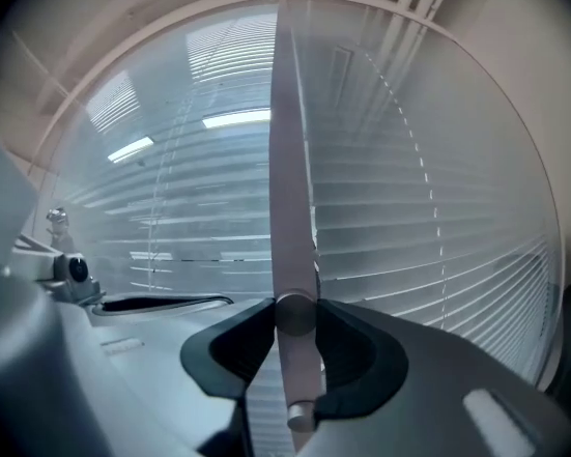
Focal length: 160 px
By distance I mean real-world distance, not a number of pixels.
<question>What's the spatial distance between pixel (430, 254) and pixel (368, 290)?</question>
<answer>9.0 cm.</answer>
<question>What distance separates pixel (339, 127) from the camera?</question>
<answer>16.1 cm.</answer>
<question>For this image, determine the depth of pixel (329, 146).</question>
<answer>15.7 cm.</answer>
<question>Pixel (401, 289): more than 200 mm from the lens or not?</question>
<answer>Nope.</answer>
